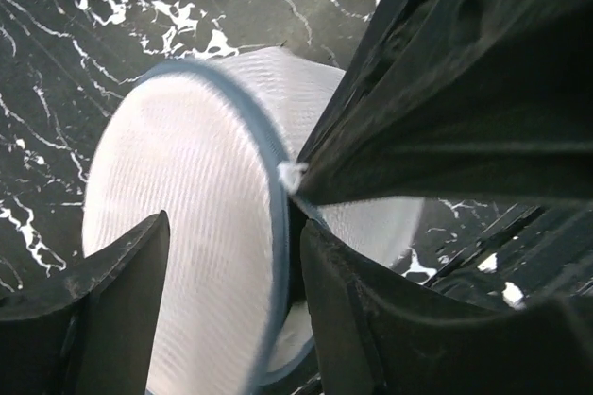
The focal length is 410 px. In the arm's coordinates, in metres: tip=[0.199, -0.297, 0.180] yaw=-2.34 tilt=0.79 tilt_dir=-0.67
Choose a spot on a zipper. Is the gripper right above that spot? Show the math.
Zipper: pixel (281, 253)
Going straight down, the gripper lands at: (232, 223)
Offset right in the picture ≈ 0.018 m
Offset up in the picture ≈ -0.007 m
Picture right, in the arm's axes = (cos(yaw), sin(yaw)) = (cos(-2.34), sin(-2.34)) = (-0.696, -0.718)
Picture up, in the arm's axes = (-sin(yaw), cos(yaw)) = (0.718, -0.696)
Move = offset right * picture right + offset up * picture up = 0.018 * (-0.696, -0.718) + (-0.007) * (0.718, -0.696) = (-0.018, -0.008) m
Target = tip + move = (0.199, -0.297) + (-0.018, -0.008) = (0.181, -0.305) m
Length of the move = sqrt((-0.018)^2 + (-0.008)^2) = 0.01970 m
Lined up (within 0.02 m)? 0.01970 < 0.02, so yes
